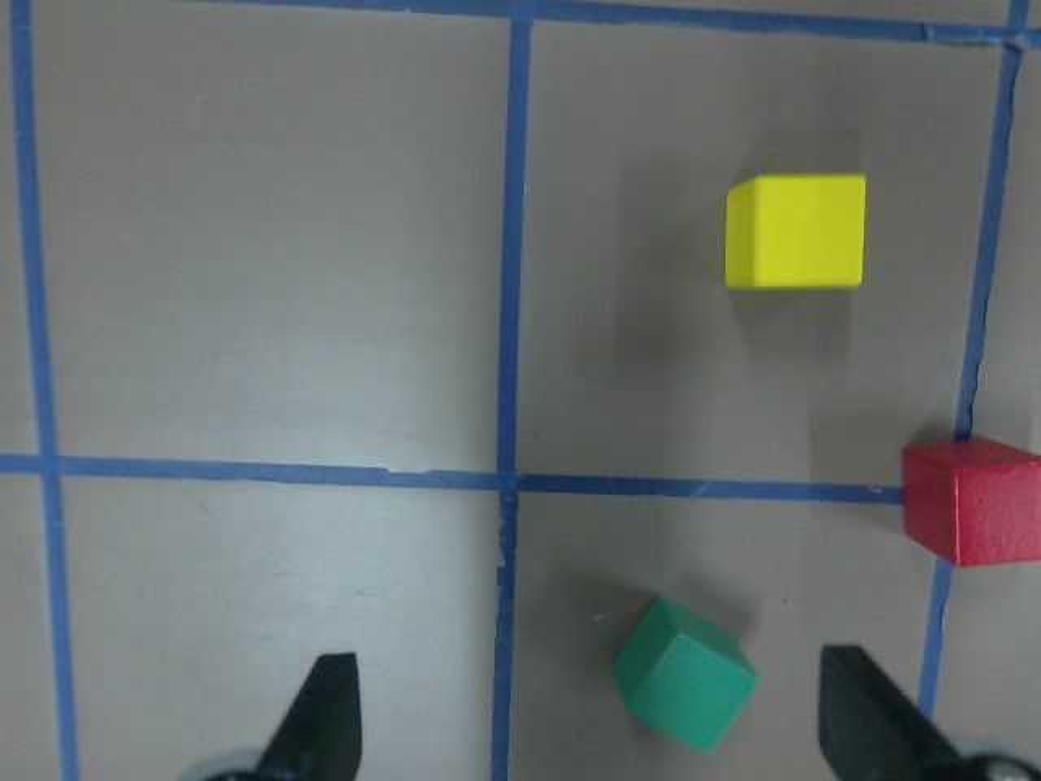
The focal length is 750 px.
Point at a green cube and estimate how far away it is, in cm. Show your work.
Position in the image: (685, 674)
Endpoints: (628, 644), (741, 709)
Size in pixels = √((741 − 628)² + (709 − 644)²) = 130 px
Actual size ≈ 6.2 cm
Distance from the camera = focal length × actual size / size in pixels = 750 × 6.2 / 130 = 35.8 cm
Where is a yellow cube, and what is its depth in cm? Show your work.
Position in the image: (792, 223)
Endpoints: (727, 231), (862, 231)
Size in pixels = 862 − 727 = 135 px
Actual size ≈ 6.1 cm
Distance from the camera = focal length × actual size / size in pixels = 750 × 6.1 / 135 = 33.9 cm
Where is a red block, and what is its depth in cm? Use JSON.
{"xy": [970, 492], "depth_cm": 35.7}
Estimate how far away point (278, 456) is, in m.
0.395
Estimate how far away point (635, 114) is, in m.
0.373
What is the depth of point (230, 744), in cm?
41.8
